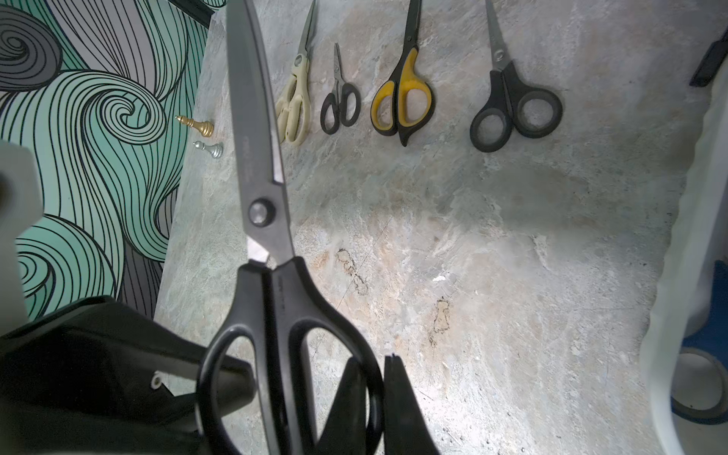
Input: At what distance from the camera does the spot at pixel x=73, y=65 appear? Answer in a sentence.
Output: The depth of the spot at pixel x=73, y=65 is 440 millimeters.
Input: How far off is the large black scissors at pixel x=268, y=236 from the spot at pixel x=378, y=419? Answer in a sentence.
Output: The straight-line distance between the spot at pixel x=378, y=419 and the large black scissors at pixel x=268, y=236 is 69 millimeters.
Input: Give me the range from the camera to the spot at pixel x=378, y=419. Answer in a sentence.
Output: Looking through the camera, the spot at pixel x=378, y=419 is about 81 millimeters away.
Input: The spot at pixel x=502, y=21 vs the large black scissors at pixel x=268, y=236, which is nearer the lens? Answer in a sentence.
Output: Between the spot at pixel x=502, y=21 and the large black scissors at pixel x=268, y=236, the one more in the foreground is the large black scissors at pixel x=268, y=236.
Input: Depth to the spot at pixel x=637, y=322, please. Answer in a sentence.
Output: The estimated depth of the spot at pixel x=637, y=322 from the camera is 154 millimeters.
